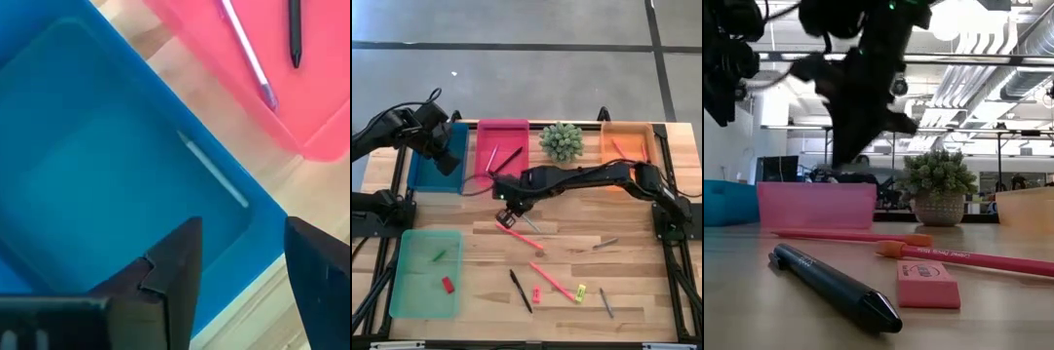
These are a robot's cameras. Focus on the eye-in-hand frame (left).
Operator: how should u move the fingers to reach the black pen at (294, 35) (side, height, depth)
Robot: Right by 54 mm / up by 78 mm / forward by 198 mm.
